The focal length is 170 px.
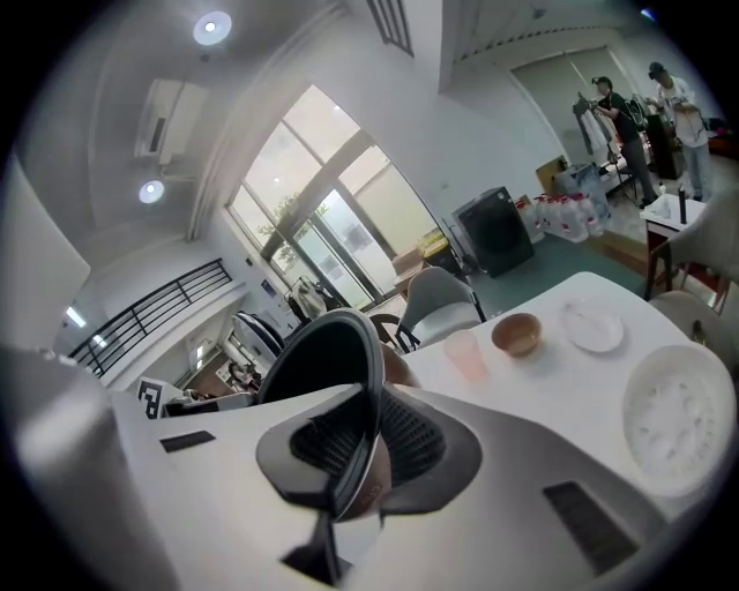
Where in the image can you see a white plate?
(596, 326)

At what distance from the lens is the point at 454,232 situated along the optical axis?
246.3 cm

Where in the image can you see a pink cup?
(467, 353)

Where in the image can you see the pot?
(323,353)

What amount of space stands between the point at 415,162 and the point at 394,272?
7.229 ft

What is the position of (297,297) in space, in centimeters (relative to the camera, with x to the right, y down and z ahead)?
(-183.3, -9.2, 413.9)

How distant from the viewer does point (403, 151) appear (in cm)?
240.5

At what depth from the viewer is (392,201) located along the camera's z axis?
3105 millimetres

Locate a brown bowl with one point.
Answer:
(516, 333)

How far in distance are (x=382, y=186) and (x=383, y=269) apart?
67.64 inches

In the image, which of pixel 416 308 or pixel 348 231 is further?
pixel 348 231

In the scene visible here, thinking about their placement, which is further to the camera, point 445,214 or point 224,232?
point 224,232

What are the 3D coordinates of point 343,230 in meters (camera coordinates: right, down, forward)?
(-0.622, -1.552, 3.681)

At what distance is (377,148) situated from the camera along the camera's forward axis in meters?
2.675

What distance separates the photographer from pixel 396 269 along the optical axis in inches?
122.09

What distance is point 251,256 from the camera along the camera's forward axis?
4490 millimetres

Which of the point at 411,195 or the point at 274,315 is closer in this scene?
the point at 411,195

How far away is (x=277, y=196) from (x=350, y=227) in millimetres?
2155

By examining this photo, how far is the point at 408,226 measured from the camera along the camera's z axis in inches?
128.17

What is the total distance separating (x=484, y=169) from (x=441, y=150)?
0.752 m

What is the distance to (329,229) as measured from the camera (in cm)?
375.5
